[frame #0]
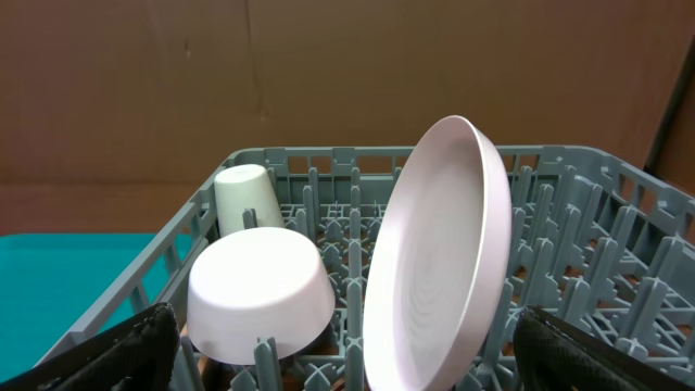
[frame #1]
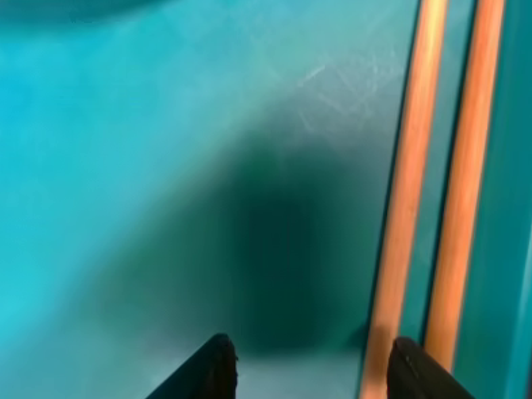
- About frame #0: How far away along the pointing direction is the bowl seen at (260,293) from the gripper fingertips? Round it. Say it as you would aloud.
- Eleven centimetres
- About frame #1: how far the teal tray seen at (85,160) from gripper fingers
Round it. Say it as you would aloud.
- Seven centimetres
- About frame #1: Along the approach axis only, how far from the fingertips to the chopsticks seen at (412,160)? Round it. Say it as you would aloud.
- Three centimetres
